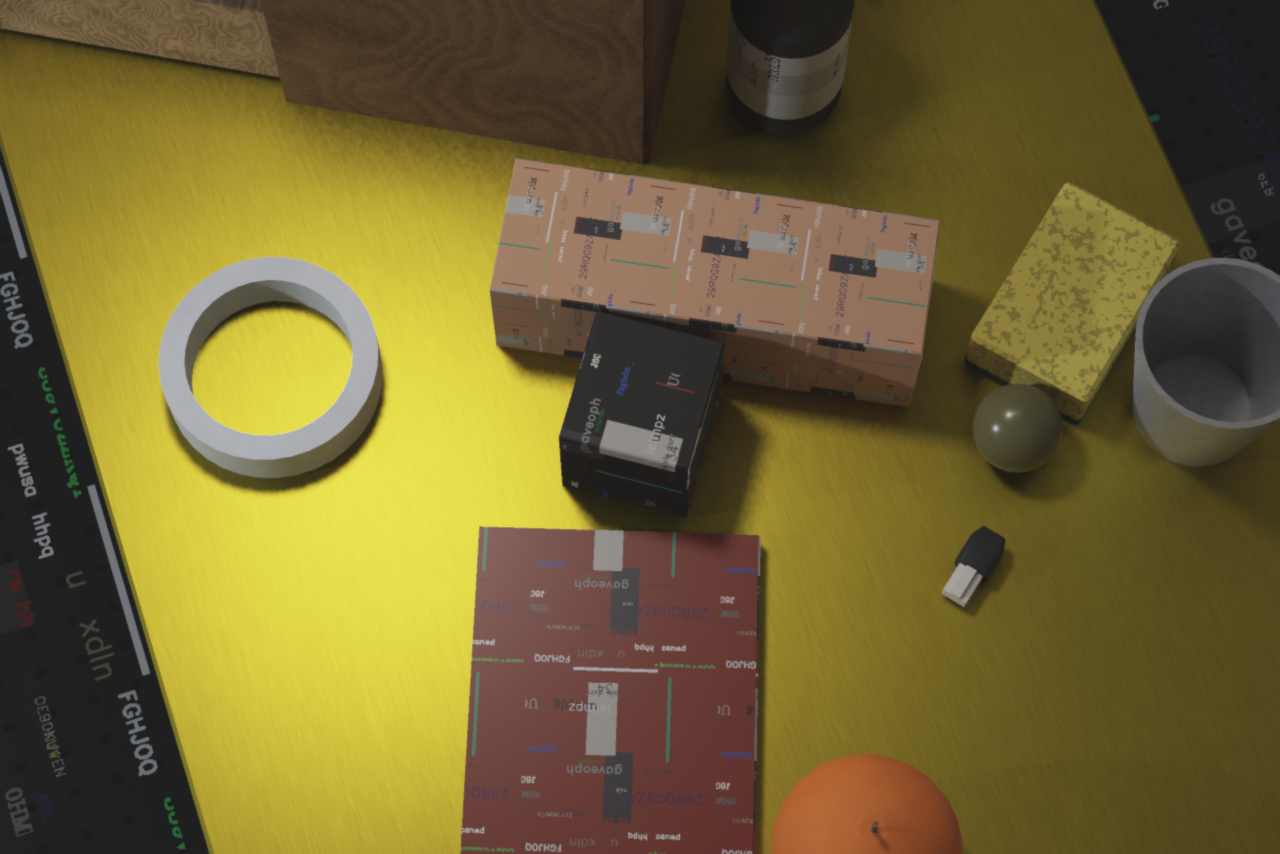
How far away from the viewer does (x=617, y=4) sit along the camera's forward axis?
118.1 centimetres

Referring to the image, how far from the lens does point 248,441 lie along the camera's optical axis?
1.242 metres

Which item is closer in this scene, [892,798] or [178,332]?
[892,798]

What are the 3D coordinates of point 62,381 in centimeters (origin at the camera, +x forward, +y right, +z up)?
(217.1, -45.1, 3.6)

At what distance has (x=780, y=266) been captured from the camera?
122.9cm

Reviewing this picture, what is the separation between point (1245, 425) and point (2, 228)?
1.295 meters

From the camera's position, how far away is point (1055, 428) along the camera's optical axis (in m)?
1.236

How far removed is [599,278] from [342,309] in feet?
0.407

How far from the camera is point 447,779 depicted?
121.2 cm

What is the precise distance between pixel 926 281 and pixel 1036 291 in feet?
0.205

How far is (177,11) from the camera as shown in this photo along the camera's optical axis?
1.286m

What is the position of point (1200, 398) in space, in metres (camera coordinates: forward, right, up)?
(1.272, 0.256, 0.013)

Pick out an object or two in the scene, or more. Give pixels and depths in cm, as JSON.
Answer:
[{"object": "sponge", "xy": [1071, 301], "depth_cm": 125.8}]

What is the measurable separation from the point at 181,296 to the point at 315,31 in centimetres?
14.0

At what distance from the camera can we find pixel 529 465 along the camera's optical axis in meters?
1.264

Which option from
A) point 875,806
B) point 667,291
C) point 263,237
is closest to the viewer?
point 875,806

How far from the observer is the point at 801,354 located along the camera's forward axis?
123.6 centimetres

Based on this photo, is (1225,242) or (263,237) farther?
(1225,242)
